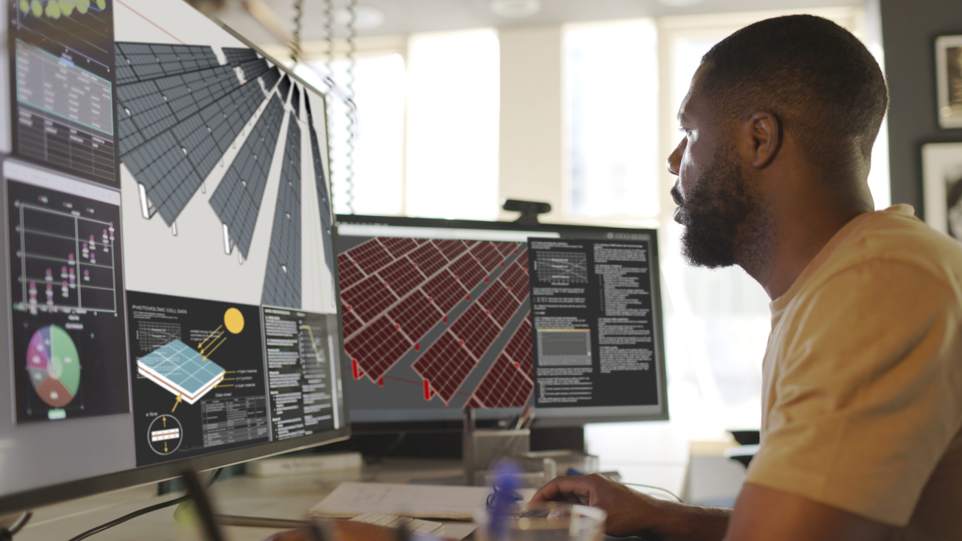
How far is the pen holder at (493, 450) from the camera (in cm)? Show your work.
Edge pixels: (463, 449), (529, 449)
Actual span ≈ 11.6 cm
Span in pixels = 529 - 463 = 66 px
Focal length ≈ 630 px
Distance = focal length * actual span / span in pixels = 630 * 11.6 / 66 = 110.7 cm
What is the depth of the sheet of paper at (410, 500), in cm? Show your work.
Edge pixels: (320, 500), (485, 503)
Actual span ≈ 22.8 cm
Span in pixels = sqrt((485 - 320)^2 + (503 - 500)^2) = 165 px
Distance = focal length * actual span / span in pixels = 630 * 22.8 / 165 = 87.1 cm
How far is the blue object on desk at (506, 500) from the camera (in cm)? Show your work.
Edge pixels: (512, 461), (494, 539)
Actual span ≈ 4.8 cm
Span in pixels = sqrt((512 - 494)^2 + (539 - 461)^2) = 80 px
Distance = focal length * actual span / span in pixels = 630 * 4.8 / 80 = 37.8 cm
